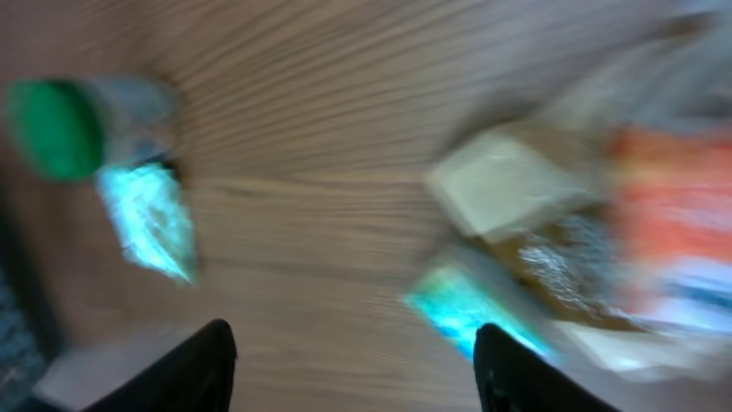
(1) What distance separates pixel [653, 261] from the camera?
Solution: 14.5 cm
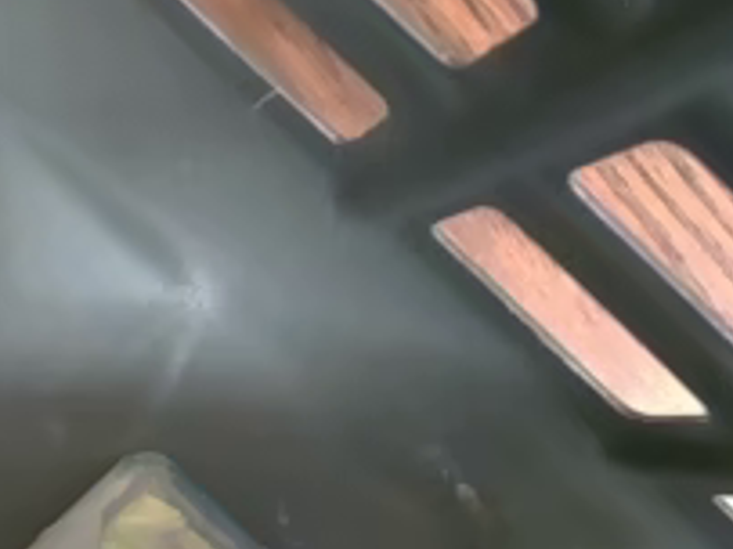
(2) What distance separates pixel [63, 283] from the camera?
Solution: 14.2 cm
